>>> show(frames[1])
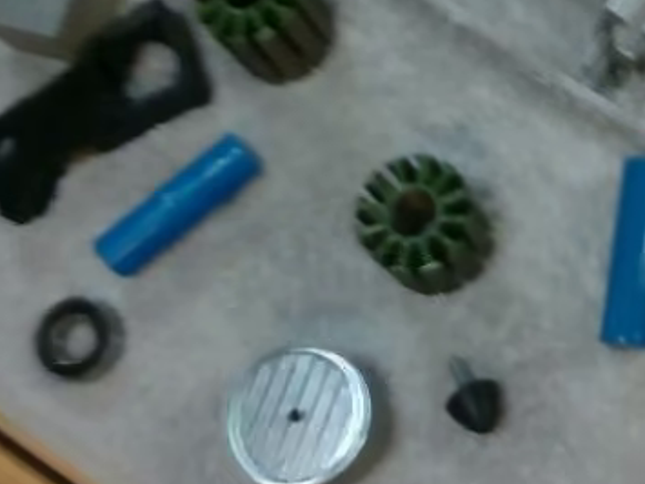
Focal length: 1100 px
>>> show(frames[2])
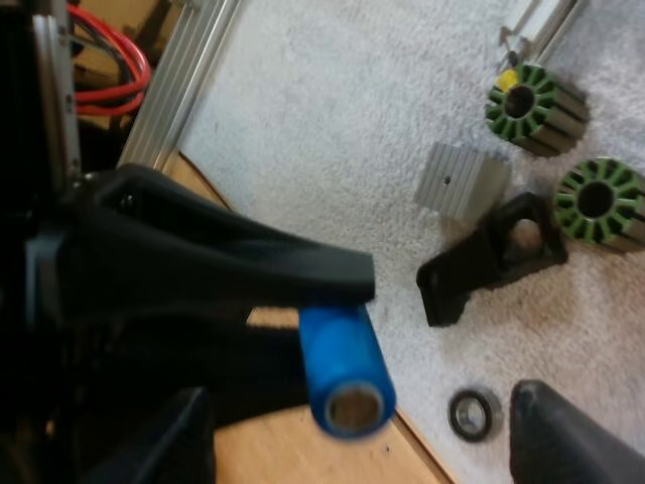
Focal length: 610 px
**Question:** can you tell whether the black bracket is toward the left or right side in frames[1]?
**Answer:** left

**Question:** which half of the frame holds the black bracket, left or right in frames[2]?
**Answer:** right

